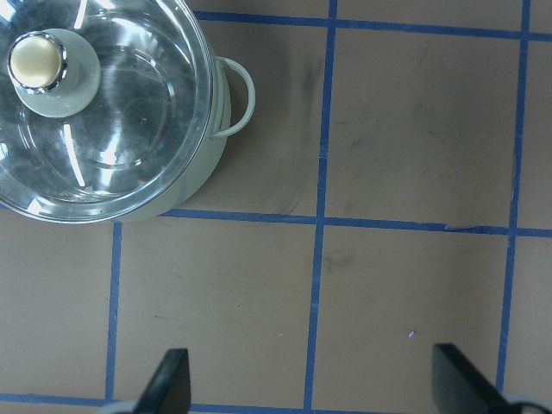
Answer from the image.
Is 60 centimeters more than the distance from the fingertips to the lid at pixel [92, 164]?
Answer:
Yes.
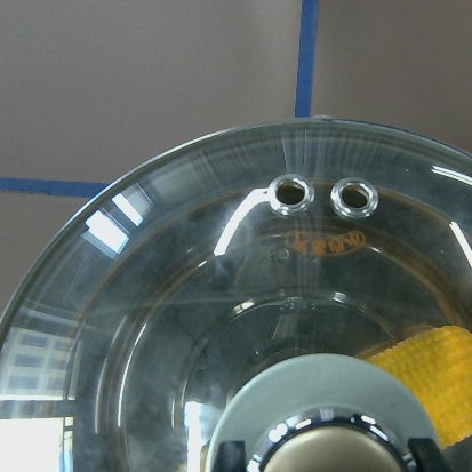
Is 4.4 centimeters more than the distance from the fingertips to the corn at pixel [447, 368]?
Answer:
No.
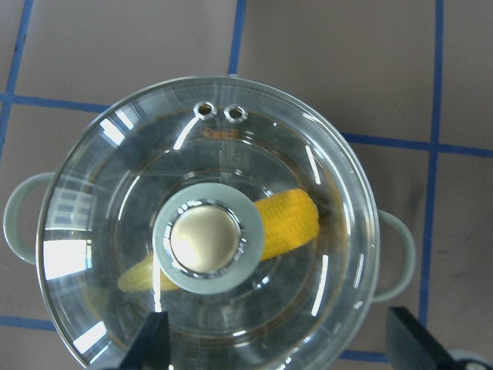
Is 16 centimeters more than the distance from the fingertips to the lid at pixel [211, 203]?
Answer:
Yes.
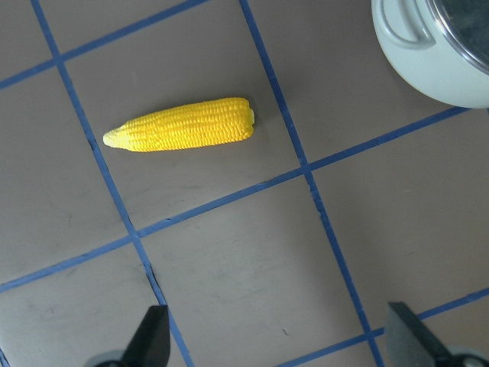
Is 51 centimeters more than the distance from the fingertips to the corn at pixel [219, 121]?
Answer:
Yes.
